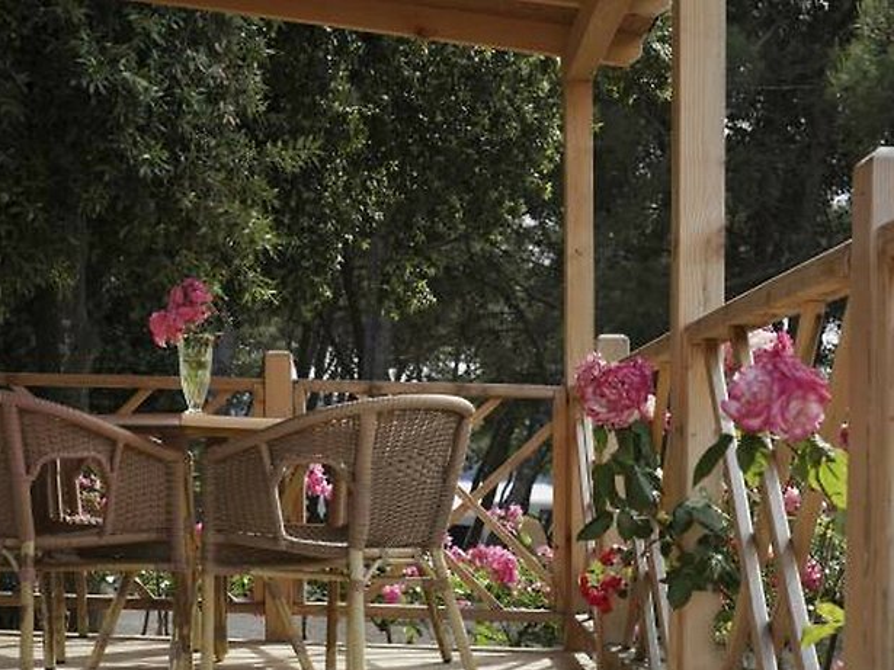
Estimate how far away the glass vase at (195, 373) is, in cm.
454.7
